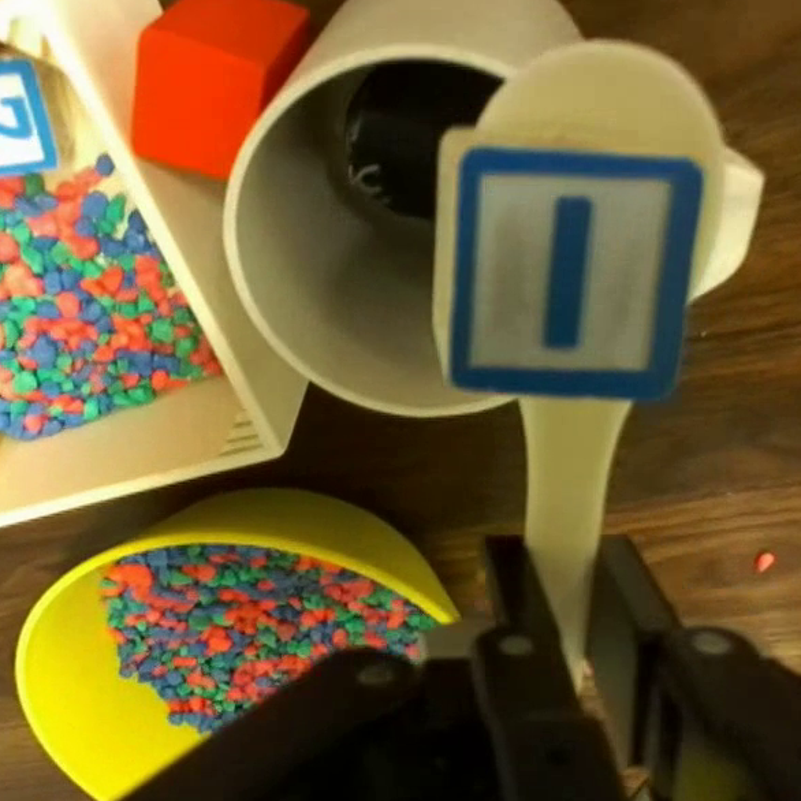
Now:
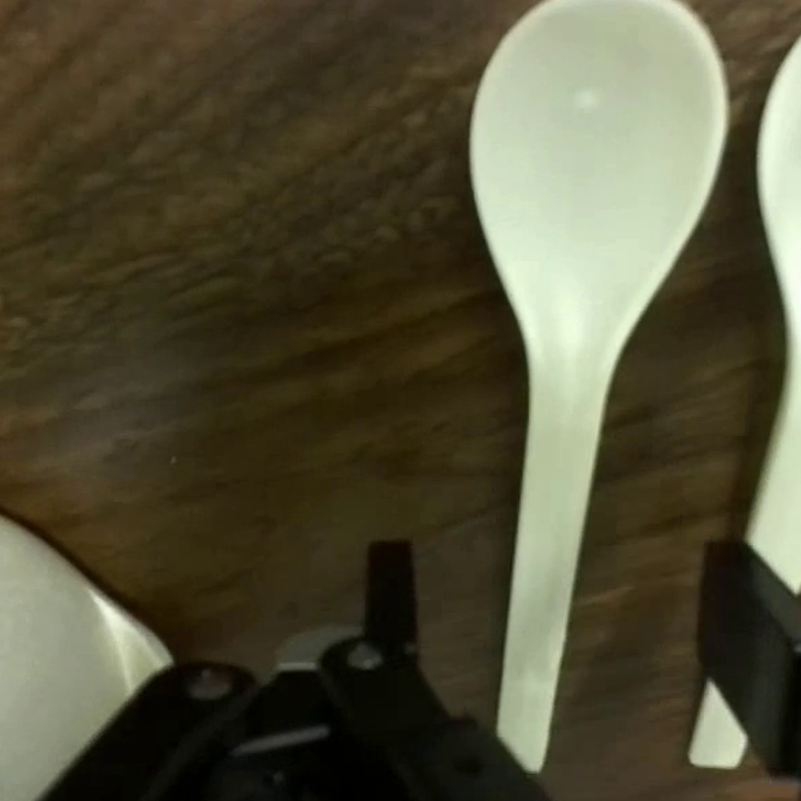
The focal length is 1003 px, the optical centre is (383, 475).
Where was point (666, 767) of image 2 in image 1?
out of view
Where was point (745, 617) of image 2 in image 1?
on the gripper
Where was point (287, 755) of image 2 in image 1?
on the gripper
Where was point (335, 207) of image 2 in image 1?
out of view
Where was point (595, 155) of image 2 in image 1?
out of view
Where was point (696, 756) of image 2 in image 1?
out of view
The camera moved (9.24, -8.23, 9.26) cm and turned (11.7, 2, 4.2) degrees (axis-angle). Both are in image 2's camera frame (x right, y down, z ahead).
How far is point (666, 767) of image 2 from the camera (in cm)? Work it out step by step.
In image 1: out of view, so can't triangulate
Estimated depth ≈ 21.1 cm
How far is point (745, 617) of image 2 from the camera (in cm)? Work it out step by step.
In image 1: it moves with the camera, so can't triangulate
Estimated depth ≈ 14.9 cm
